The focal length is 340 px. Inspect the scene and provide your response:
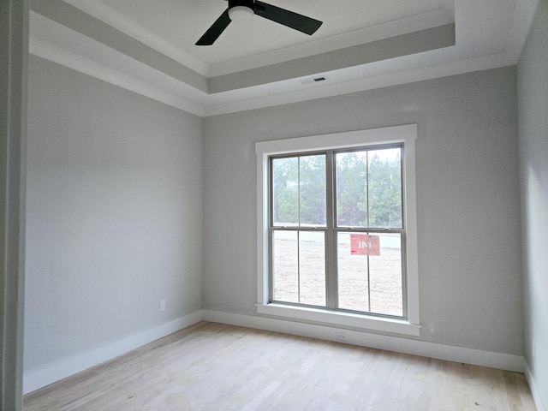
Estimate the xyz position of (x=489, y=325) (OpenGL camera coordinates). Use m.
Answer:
(1.87, -1.05, -2.96)

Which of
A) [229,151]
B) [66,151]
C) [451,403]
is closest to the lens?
[451,403]

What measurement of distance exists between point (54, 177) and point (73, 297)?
1.03 m

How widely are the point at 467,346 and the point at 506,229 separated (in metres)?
1.10

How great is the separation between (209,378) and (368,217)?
2182 millimetres

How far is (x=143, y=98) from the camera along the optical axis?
12.0 feet

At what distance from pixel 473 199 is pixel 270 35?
2.39 m

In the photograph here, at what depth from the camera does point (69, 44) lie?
108 inches

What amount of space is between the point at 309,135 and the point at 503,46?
1.88m

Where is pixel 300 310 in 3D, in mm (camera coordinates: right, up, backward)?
(293, -1179, -3816)

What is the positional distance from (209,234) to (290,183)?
1259 millimetres

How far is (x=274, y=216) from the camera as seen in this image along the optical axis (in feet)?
13.8

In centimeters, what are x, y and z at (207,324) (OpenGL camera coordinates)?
(-82, -148, -421)

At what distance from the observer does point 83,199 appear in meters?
3.03

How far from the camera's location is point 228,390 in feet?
8.66

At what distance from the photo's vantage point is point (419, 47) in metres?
2.92

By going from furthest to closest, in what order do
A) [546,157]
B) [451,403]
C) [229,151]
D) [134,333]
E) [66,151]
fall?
[229,151] > [134,333] > [66,151] > [451,403] > [546,157]

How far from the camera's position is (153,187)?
3.74m

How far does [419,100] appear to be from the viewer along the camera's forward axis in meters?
3.29

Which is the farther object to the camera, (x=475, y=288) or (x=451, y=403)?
(x=475, y=288)

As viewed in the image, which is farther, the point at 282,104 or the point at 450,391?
the point at 282,104

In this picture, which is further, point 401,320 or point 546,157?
point 401,320

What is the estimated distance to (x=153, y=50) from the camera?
3.24 metres
